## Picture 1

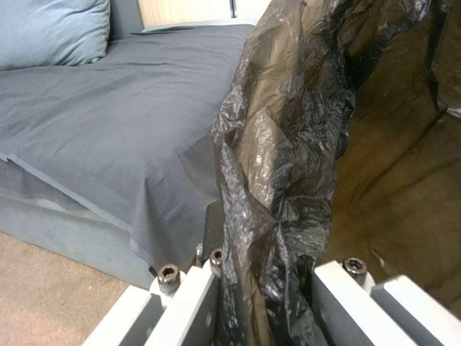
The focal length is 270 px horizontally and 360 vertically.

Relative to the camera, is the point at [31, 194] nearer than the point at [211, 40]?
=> yes
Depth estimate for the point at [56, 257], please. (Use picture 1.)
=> 715 mm
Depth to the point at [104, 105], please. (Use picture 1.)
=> 635 mm
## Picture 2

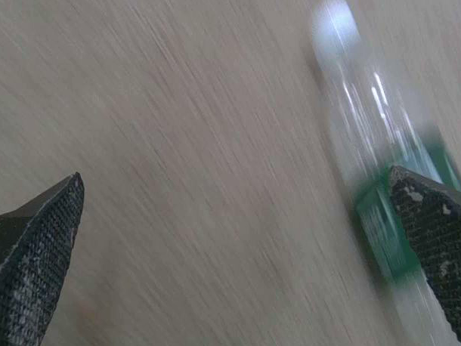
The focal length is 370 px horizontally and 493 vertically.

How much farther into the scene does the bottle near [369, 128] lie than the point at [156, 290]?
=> 80 mm
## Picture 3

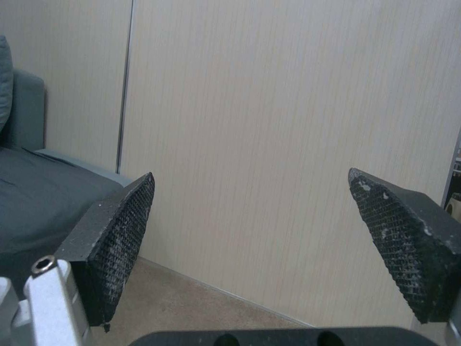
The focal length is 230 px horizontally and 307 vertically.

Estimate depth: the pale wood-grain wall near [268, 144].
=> 941 mm
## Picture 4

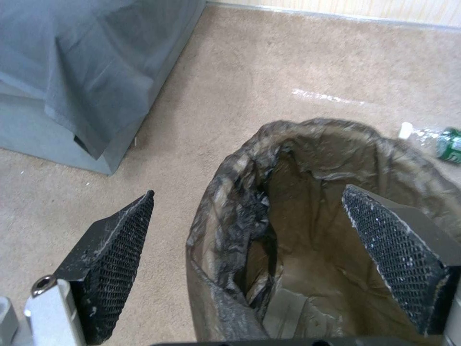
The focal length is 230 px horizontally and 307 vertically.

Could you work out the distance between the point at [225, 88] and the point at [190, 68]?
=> 140 mm
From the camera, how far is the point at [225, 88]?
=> 730 mm
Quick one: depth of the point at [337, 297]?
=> 399 mm
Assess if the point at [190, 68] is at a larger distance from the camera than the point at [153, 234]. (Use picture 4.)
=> yes
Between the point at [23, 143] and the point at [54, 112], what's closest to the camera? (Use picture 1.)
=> the point at [23, 143]
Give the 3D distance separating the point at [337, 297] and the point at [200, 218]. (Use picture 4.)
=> 308 mm
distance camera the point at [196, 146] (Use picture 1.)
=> 532 mm
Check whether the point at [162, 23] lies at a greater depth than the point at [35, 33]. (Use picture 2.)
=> yes
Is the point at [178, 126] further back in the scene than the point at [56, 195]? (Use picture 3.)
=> yes
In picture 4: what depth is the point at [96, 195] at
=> 545 mm
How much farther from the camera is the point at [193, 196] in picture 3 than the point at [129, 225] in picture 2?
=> 854 mm
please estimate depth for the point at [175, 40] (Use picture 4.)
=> 634 mm
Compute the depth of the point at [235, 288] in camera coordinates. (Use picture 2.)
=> 196 mm
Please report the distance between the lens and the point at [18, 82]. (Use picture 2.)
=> 173 mm
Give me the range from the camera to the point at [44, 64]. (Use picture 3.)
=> 1118 mm
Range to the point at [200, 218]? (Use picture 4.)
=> 213 mm
